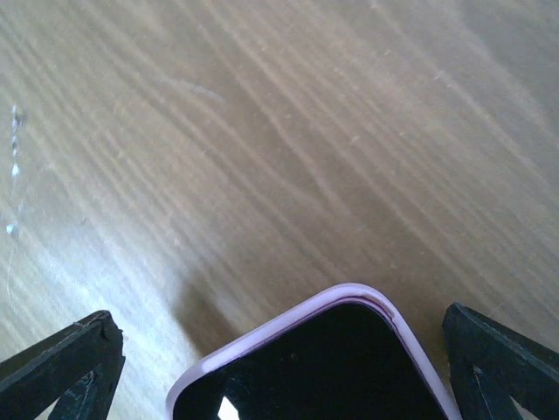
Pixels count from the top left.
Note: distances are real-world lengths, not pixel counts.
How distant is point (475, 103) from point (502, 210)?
approx. 3.1 cm
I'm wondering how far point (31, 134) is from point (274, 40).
approx. 9.5 cm
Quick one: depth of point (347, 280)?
approx. 10.2 cm
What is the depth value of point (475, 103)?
approx. 9.8 cm
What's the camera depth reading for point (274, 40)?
approx. 10.9 cm
